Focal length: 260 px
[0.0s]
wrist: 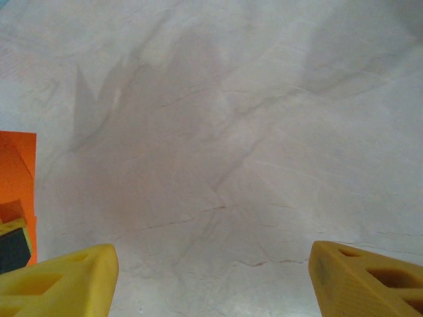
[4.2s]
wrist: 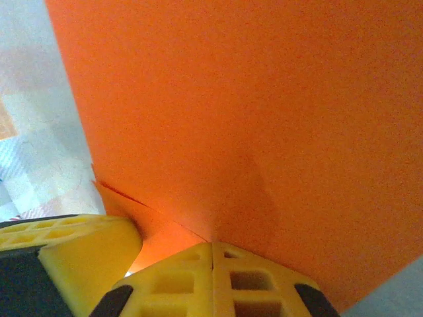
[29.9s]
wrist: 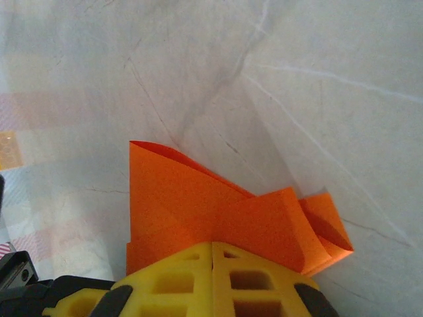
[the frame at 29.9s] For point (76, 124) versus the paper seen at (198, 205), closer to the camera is the paper seen at (198, 205).
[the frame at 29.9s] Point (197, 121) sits 3.4 in from the camera.
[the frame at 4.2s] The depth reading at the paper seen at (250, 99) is 2.3 in.
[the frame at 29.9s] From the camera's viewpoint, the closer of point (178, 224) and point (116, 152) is point (178, 224).
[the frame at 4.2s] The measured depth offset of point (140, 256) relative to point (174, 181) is 1.9 in.
